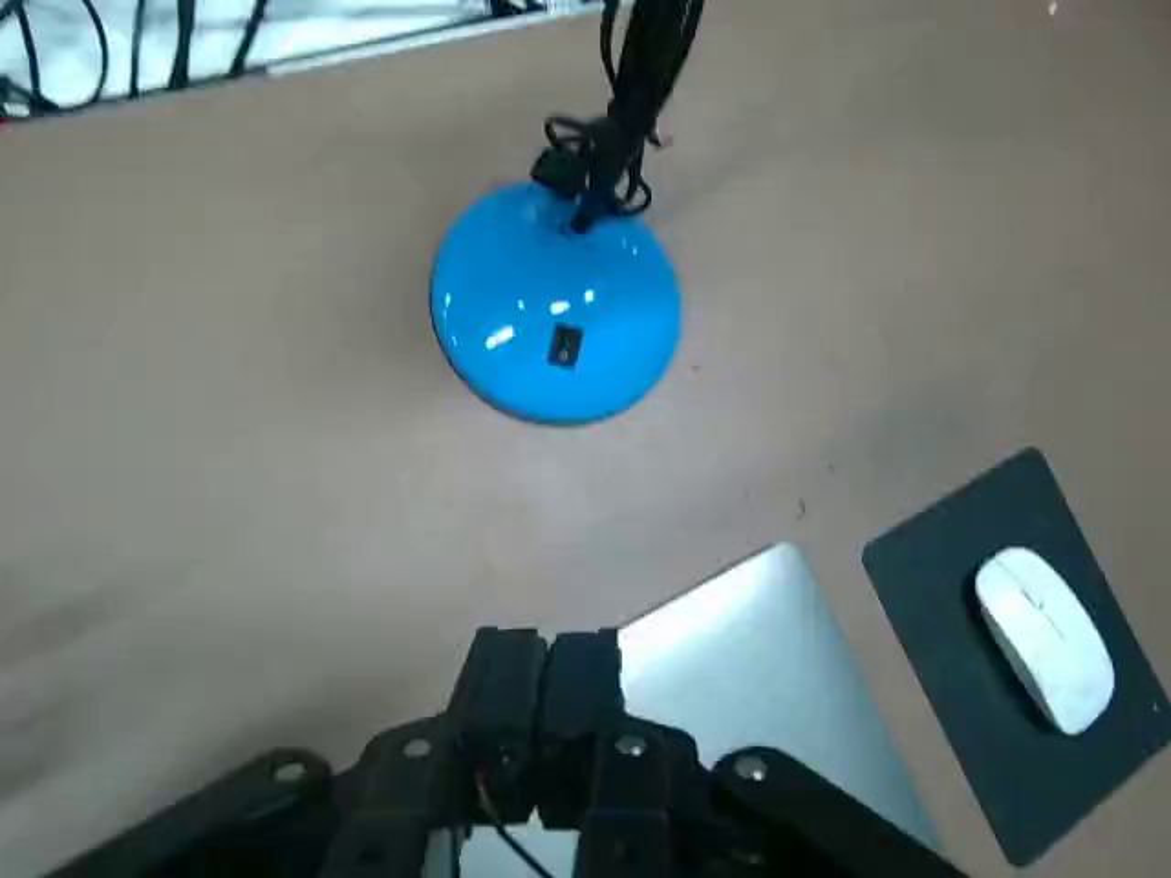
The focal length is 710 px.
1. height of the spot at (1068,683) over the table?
0.9 inches
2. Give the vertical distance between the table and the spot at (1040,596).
0.9 inches
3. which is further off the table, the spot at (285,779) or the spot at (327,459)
the spot at (285,779)
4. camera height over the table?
14.3 inches
